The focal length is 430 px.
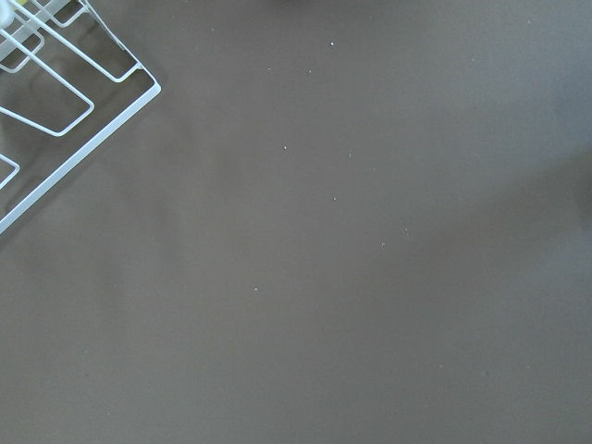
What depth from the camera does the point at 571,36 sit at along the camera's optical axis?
1.354 ft

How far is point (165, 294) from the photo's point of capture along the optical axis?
0.384 m

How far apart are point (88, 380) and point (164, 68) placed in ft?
0.956

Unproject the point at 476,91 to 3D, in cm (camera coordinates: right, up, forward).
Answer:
(17.0, 12.6, 40.6)

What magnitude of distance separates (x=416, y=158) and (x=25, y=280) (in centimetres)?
37.2

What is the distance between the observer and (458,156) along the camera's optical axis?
1.310ft

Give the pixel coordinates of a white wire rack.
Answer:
(55, 110)

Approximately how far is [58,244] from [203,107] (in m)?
0.182

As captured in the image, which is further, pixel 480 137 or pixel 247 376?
pixel 480 137

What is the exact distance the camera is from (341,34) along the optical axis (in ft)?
1.352

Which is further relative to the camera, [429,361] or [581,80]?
[581,80]

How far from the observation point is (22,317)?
15.03 inches

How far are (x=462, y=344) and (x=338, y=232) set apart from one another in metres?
0.147

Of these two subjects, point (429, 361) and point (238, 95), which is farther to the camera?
point (238, 95)

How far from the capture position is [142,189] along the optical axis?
1.295 feet

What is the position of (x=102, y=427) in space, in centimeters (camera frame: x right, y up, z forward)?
(-16.8, -17.6, 37.1)

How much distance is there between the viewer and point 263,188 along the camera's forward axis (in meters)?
0.396

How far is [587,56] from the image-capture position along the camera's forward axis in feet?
1.347
